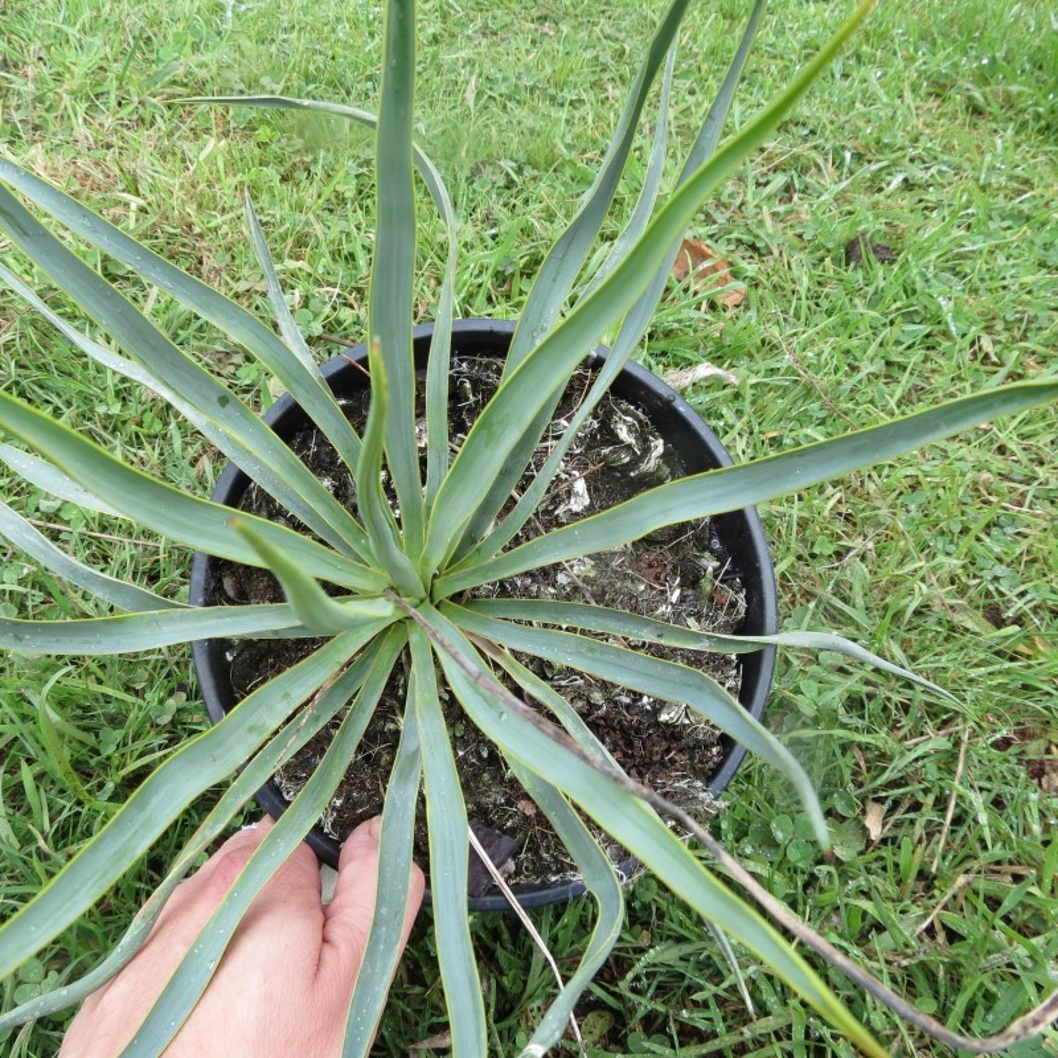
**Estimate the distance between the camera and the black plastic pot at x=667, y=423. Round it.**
40 centimeters.

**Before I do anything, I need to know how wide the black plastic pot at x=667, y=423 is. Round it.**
21 centimeters.

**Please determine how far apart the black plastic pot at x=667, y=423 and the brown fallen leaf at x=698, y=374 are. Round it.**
9 centimeters.

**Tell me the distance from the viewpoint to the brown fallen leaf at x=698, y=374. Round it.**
48 centimeters.

